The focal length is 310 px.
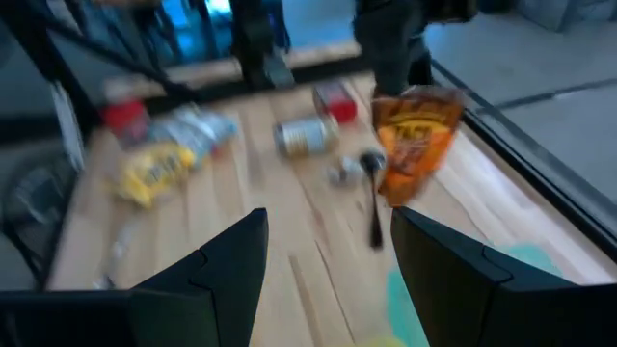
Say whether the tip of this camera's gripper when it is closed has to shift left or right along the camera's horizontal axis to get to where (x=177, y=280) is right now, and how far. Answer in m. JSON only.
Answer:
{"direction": "left", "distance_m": 0.035}

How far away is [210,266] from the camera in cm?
6.5

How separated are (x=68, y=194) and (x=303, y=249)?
422 mm

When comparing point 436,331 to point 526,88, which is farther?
point 526,88

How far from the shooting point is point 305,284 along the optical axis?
0.406 metres

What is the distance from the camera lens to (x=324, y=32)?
283.9 centimetres

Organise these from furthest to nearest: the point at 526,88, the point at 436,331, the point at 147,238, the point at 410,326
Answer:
the point at 526,88, the point at 147,238, the point at 410,326, the point at 436,331

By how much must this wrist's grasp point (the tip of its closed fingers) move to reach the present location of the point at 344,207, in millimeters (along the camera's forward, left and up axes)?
(380, -48, -38)

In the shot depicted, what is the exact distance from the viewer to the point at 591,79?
2192mm

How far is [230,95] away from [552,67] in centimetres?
266.2

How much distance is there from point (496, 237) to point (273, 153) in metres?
0.381

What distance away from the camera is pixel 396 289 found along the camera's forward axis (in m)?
0.395

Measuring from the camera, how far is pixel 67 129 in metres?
0.580

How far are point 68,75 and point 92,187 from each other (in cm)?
21.8

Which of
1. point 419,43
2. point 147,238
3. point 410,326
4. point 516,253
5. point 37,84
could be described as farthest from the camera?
point 37,84

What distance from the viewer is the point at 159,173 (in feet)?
1.665

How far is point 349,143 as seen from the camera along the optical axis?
1.946 ft

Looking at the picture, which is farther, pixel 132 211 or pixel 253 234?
pixel 132 211

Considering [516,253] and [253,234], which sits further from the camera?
[516,253]

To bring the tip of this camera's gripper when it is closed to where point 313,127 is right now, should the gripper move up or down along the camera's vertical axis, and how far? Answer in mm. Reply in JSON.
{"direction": "up", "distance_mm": 93}

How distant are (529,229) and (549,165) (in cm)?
156.3

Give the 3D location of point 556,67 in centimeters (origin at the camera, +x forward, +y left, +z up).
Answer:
(232.6, -187.2, 77.4)

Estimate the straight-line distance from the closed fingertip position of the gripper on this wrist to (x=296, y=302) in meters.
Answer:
0.318

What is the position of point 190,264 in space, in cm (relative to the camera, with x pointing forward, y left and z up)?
(6.6, 2.5, -2.0)

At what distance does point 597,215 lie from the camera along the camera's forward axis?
436 mm

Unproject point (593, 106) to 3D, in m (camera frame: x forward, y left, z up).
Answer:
(1.988, -1.834, 0.414)

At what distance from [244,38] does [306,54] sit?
0.256m
